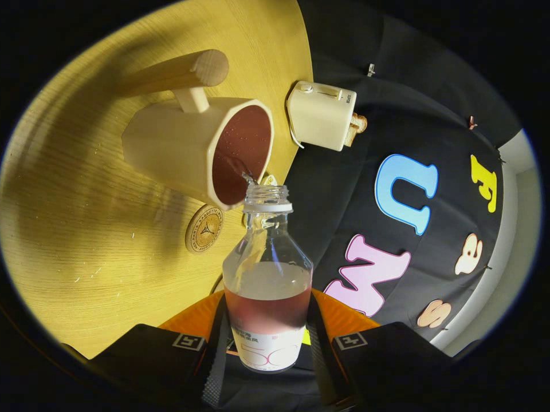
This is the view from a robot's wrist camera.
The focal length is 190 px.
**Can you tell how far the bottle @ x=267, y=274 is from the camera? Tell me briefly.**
The bottle @ x=267, y=274 lies at roughly 9.6 cm from the camera.

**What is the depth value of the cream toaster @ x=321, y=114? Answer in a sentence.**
The camera's distance to the cream toaster @ x=321, y=114 comes out to 37.6 cm.

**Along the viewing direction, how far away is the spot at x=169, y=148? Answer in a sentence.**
The camera sees the spot at x=169, y=148 at a depth of 8.1 cm.

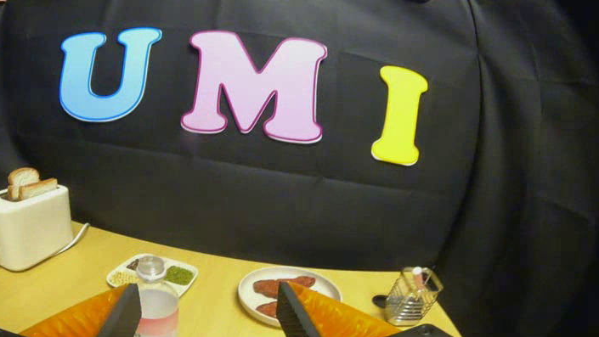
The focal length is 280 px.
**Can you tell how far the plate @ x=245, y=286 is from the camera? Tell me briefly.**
The plate @ x=245, y=286 lies at roughly 47.6 cm from the camera.

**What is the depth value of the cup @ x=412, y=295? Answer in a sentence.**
The camera's distance to the cup @ x=412, y=295 comes out to 41.3 cm.

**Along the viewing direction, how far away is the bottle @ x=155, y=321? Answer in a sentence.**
The camera sees the bottle @ x=155, y=321 at a depth of 20.5 cm.

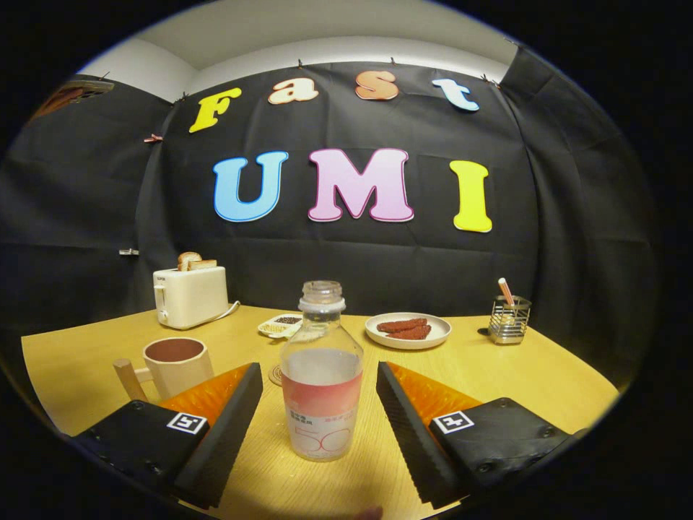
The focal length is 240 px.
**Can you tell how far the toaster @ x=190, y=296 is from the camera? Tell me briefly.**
The toaster @ x=190, y=296 lies at roughly 48.8 cm from the camera.

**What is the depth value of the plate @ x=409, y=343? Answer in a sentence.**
The camera's distance to the plate @ x=409, y=343 comes out to 40.7 cm.

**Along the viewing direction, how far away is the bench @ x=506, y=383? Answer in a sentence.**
The camera sees the bench @ x=506, y=383 at a depth of 24.4 cm.

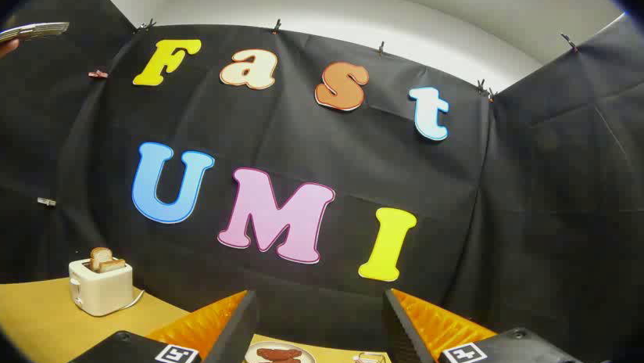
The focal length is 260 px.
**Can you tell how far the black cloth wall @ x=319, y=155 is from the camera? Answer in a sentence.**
The black cloth wall @ x=319, y=155 lies at roughly 86.8 cm from the camera.

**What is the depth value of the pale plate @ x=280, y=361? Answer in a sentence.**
The camera's distance to the pale plate @ x=280, y=361 comes out to 52.3 cm.

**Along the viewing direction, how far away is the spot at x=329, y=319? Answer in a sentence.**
The camera sees the spot at x=329, y=319 at a depth of 74.5 cm.

